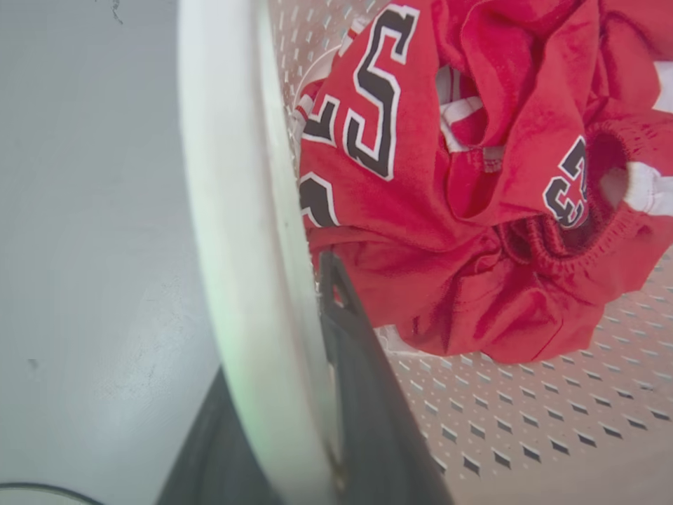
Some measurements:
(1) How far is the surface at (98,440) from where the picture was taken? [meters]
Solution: About 0.392 m
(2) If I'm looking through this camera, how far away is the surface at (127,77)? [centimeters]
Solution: About 36.0 cm
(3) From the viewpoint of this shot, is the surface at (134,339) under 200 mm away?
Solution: No
